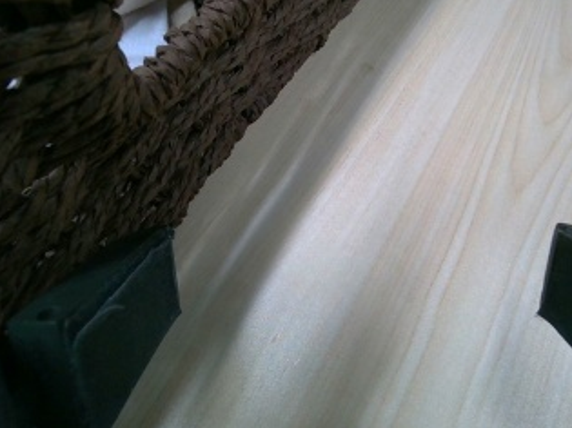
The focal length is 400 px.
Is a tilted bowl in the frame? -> no
How far back from the lens is the point at (x=478, y=60)? -> 177 mm
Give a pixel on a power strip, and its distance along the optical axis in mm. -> not in this picture
Need the closer of the point at (x=108, y=213) and the point at (x=235, y=287) to the camera. -> the point at (x=108, y=213)
